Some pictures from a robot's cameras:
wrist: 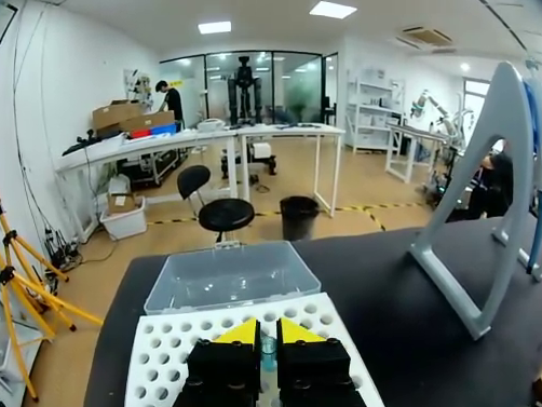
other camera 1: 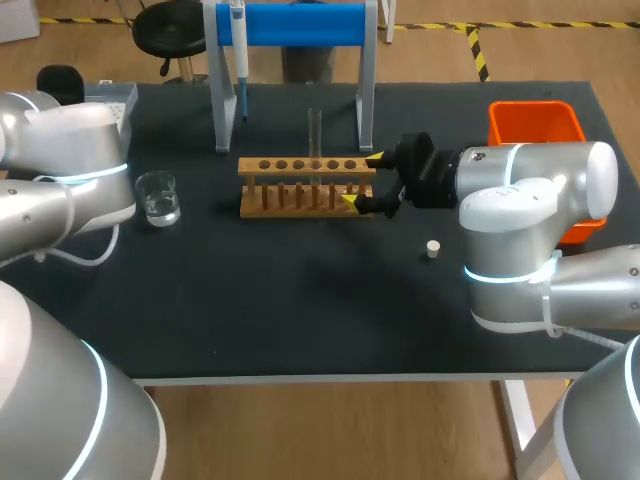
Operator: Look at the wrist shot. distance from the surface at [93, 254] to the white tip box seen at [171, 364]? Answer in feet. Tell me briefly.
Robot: Estimated: 7 feet.
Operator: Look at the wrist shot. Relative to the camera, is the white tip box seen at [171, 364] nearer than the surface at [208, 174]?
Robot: yes
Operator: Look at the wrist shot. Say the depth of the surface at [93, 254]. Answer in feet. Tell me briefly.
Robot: 5 feet.
